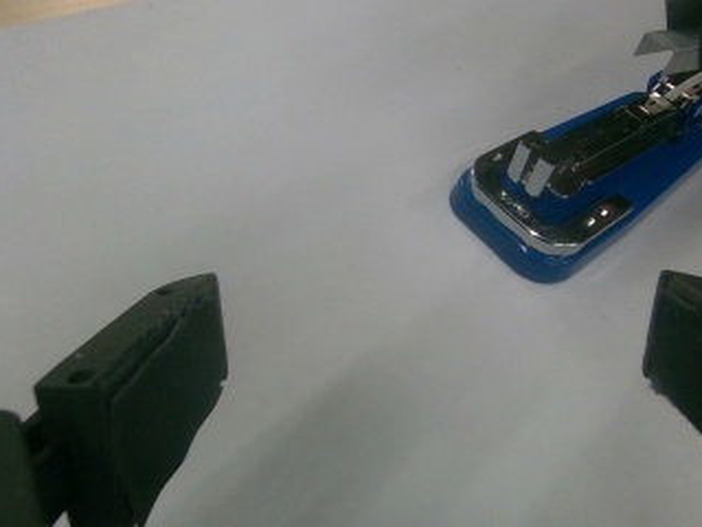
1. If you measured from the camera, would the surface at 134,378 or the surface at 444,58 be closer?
the surface at 134,378
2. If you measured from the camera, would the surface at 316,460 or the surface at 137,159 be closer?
the surface at 316,460
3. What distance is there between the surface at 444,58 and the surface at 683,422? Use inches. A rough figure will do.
8 inches
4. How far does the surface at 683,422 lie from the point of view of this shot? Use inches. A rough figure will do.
5 inches
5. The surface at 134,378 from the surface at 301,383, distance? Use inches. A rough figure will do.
3 inches
